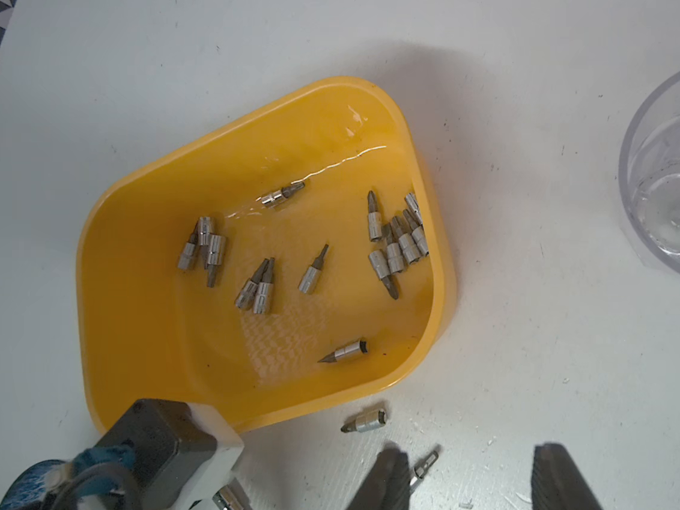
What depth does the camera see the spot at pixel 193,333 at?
around 34.2 cm
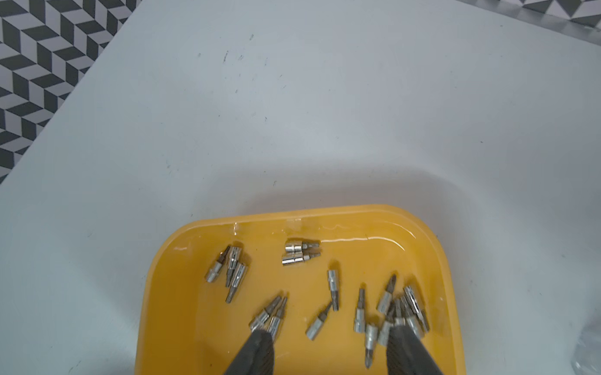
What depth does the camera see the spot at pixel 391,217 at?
around 22.6 cm
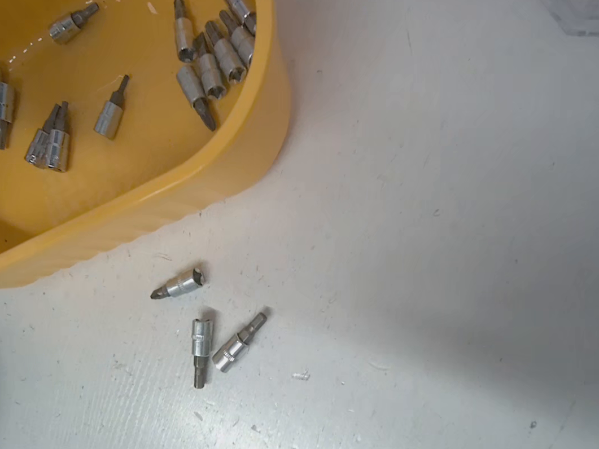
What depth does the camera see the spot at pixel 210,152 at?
around 12.7 cm
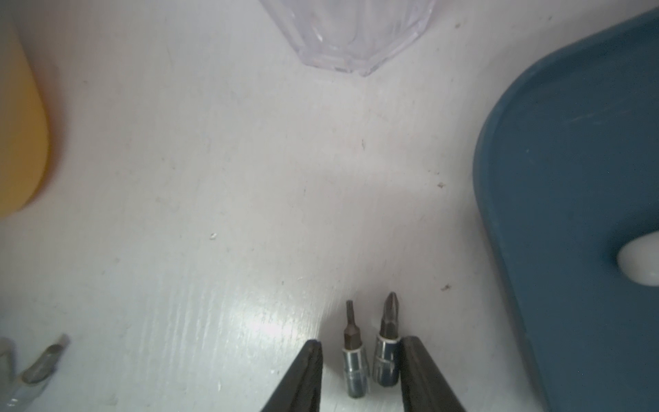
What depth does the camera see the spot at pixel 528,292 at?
around 9.1 cm
